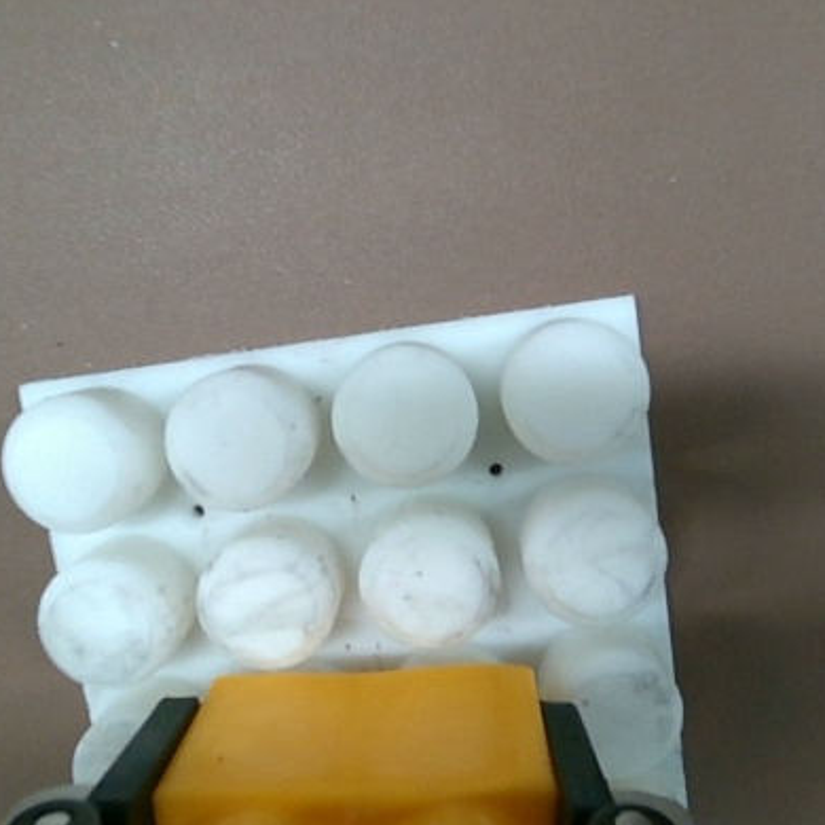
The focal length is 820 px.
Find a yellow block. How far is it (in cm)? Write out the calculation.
Position in the image: (324, 798)
Endpoints: (155, 796), (555, 796)
Span in the image = 555 − 155 = 400 px
Physical span ≈ 5.9 cm
Distance from the camera = focal length × physical span / span in the image = 820 × 5.9 / 400 = 12.1 cm
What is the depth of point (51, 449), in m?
0.148
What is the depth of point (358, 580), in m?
0.156
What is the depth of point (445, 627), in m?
0.151
